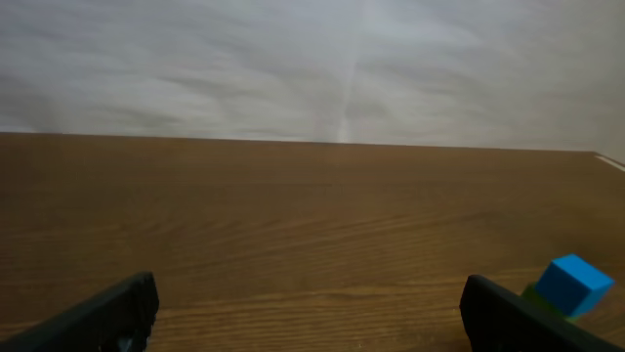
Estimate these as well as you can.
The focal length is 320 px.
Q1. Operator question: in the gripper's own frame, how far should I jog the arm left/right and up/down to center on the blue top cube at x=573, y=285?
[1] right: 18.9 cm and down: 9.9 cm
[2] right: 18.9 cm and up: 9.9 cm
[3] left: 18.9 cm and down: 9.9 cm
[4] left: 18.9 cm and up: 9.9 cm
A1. 1

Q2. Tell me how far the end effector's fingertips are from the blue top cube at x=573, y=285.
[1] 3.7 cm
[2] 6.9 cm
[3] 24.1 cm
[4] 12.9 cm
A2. 3

